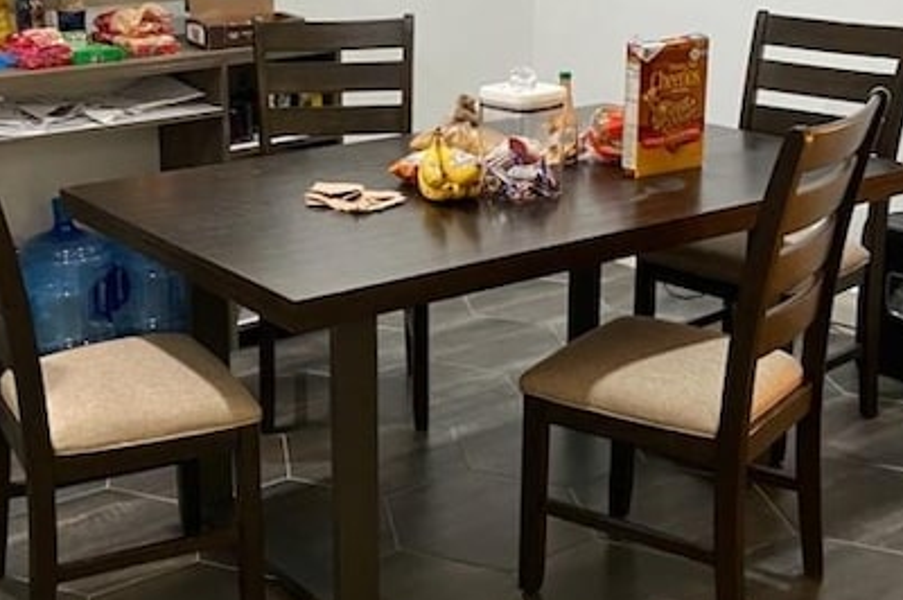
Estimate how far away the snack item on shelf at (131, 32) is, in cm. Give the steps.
Endpoints: (93, 35), (176, 26)
True size ≈ 24.5 cm
Size in pixels = √((176 - 93)² + (35 - 26)²) = 83 px
Focal length ≈ 1370 px
Depth = focal length × true size / size in pixels = 1370 × 24.5 / 83 = 404.4 cm
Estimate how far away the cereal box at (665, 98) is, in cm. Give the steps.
Endpoints: (666, 39), (661, 177)
True size ≈ 29.3 cm
Size in pixels = √((666 - 661)² + (177 - 39)²) = 138 px
Depth = focal length × true size / size in pixels = 1370 × 29.3 / 138 = 290.9 cm
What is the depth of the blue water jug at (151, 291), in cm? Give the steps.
Endpoints: (125, 247), (125, 333)
True size ≈ 26.3 cm
Size in pixels = 333 - 247 = 86 px
Depth = focal length × true size / size in pixels = 1370 × 26.3 / 86 = 419.0 cm
